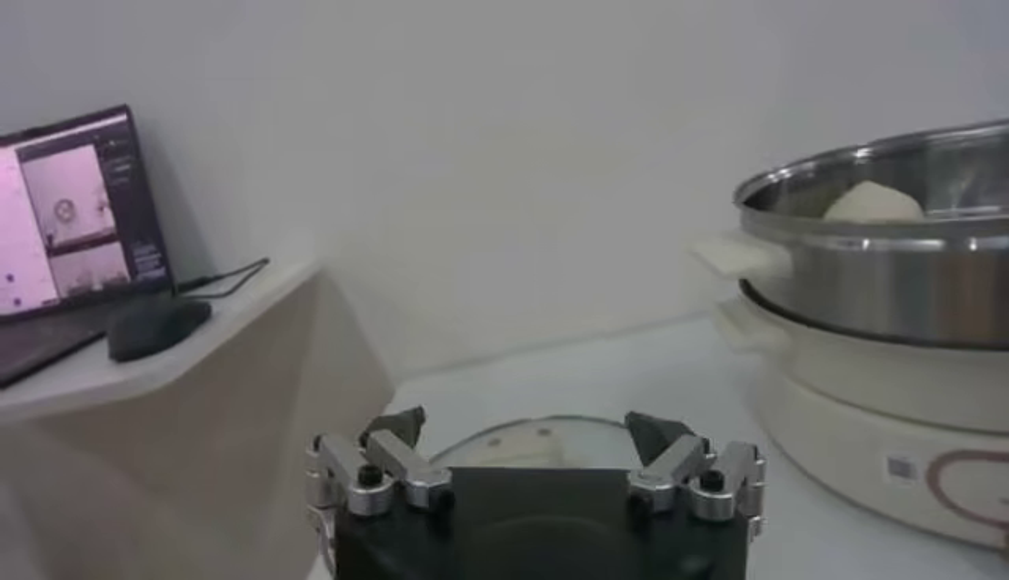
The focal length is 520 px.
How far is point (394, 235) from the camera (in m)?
0.72
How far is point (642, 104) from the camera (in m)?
0.65
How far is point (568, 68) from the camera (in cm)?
64.0
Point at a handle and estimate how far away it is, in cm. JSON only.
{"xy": [741, 256], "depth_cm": 36.2}
